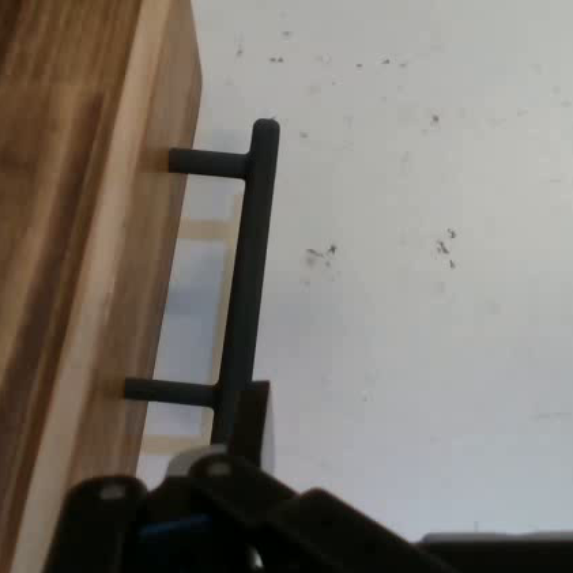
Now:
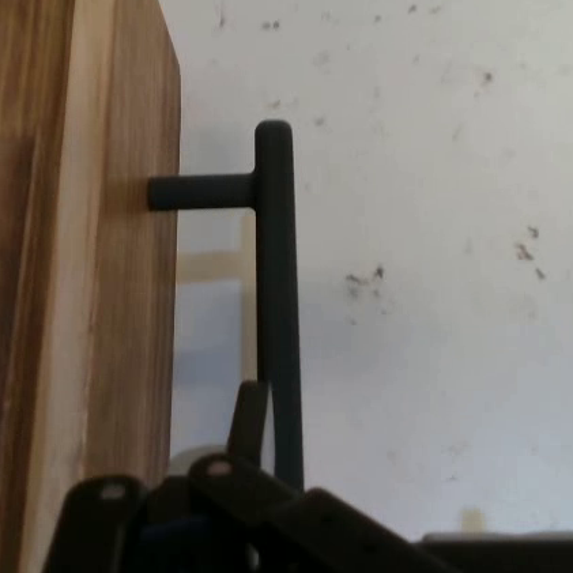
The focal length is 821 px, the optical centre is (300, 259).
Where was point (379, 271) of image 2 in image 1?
[332, 248]
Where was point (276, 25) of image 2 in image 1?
[281, 60]
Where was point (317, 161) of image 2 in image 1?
[297, 163]
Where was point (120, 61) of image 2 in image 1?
[165, 58]
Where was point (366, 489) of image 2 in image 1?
[300, 400]
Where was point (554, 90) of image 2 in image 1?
[484, 135]
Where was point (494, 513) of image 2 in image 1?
[391, 427]
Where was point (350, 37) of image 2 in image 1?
[336, 76]
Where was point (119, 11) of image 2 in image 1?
[169, 24]
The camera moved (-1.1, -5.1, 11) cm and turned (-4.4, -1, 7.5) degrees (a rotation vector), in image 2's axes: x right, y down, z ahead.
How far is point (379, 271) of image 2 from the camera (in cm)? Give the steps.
Same point in image 1: (332, 248)
Lens distortion: small
Corrected for the turn = (332, 248) rotated by (4.4, 1, -7.5) degrees = (341, 180)
Shift in y = 180 − 271 = -91 px
Pixels from centre = 180 − 259 = -79 px
Depth = (focal length × move down − pixels from centre × move ahead) ÷ shift = (821 × (-5.1) − (-79) × 11) ÷ (-91) = (-4187.1 − (-869)) ÷ (-91) = -3318.1 ÷ (-91) = 36.5 cm
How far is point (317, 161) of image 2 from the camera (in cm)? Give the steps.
Same point in image 1: (297, 163)
Lens distortion: small
Corrected for the turn = (297, 163) rotated by (4.4, 1, -7.5) degrees = (295, 99)
Shift in y = 99 − 161 = -62 px
Pixels from centre = 99 − 259 = -160 px
Depth = (focal length × move down − pixels from centre × move ahead) ÷ shift = (821 × (-5.1) − (-160) × 11) ÷ (-62) = (-4187.1 − (-1760)) ÷ (-62) = -2427.1 ÷ (-62) = 39.1 cm
